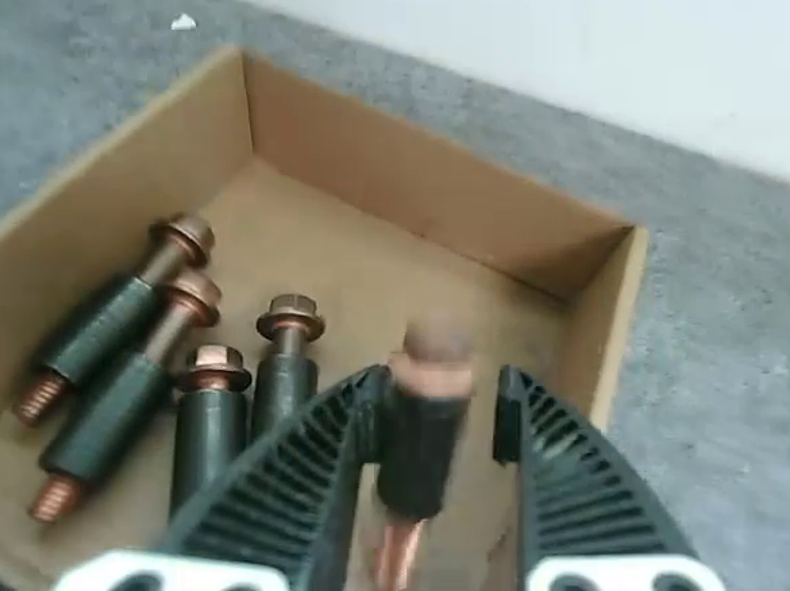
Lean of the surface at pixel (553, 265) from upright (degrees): 4°
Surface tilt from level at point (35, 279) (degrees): 87°
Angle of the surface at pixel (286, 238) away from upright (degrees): 89°
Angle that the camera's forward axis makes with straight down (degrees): 35°
